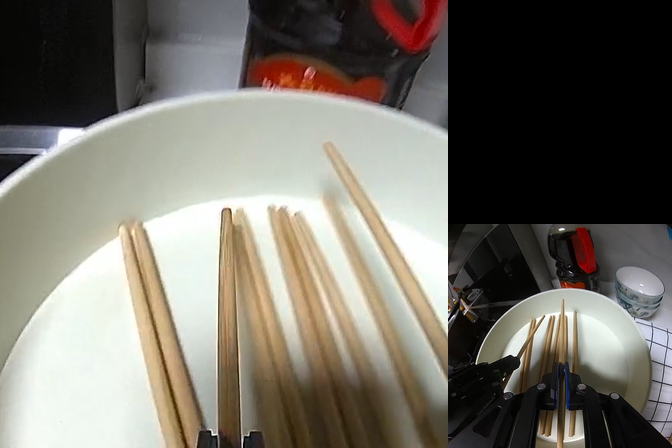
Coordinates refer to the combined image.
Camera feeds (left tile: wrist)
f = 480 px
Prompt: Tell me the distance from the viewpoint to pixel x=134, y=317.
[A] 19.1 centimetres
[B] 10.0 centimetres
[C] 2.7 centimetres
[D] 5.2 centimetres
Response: A

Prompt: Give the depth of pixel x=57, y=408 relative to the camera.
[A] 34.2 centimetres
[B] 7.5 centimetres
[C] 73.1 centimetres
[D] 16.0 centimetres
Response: D

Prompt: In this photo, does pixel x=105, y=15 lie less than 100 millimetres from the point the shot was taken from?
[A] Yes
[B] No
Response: B

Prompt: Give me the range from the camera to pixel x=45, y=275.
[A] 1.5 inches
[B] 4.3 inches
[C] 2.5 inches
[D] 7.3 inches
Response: D

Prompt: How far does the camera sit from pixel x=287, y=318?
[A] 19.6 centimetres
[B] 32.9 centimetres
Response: A

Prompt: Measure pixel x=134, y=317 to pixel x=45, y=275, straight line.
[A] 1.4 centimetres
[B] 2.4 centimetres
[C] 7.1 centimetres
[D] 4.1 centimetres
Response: D

